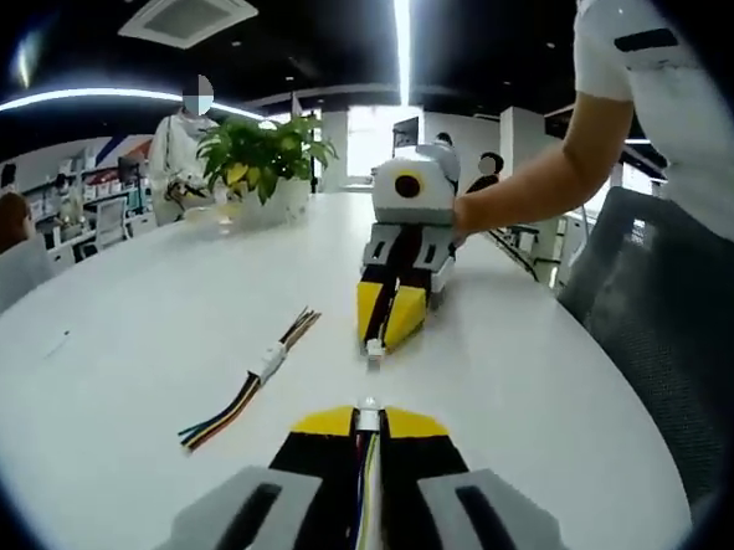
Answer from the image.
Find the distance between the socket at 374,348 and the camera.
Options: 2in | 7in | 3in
7in
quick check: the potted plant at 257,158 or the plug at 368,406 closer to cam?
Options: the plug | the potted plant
the plug
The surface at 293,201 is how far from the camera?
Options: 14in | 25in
25in
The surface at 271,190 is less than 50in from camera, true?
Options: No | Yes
Yes
